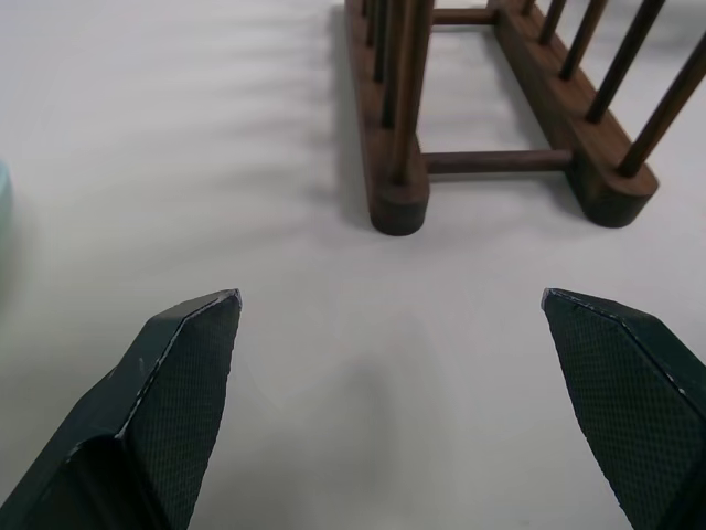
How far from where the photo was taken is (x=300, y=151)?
20.7cm

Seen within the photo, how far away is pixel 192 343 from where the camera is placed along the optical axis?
7.6cm

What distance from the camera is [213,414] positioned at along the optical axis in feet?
0.268

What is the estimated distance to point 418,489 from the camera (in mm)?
115

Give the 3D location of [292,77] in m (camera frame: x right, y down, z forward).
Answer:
(-0.035, -0.109, 0.249)

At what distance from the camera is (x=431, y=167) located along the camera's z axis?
7.41 inches

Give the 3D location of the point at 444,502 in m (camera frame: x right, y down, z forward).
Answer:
(0.024, 0.062, 0.112)

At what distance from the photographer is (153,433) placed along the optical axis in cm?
6.2

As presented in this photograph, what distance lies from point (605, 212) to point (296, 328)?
5.33 inches

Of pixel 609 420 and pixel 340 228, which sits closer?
pixel 609 420

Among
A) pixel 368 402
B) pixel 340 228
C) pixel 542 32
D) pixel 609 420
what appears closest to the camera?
pixel 609 420

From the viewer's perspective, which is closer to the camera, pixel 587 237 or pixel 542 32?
pixel 587 237

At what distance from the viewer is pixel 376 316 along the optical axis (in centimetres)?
15.0

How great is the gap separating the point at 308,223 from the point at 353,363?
0.215ft

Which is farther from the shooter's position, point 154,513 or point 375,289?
point 375,289

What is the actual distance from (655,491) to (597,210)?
0.468 feet

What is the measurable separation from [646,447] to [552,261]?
11.2 centimetres

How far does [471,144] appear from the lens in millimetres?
217

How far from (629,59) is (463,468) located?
17.7 centimetres

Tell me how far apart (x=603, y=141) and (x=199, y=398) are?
19.7cm

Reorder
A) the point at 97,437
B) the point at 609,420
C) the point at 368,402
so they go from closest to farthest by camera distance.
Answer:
the point at 97,437, the point at 609,420, the point at 368,402

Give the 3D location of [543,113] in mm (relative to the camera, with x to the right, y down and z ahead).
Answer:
(100, -81, 227)

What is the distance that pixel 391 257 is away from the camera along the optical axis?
168 mm
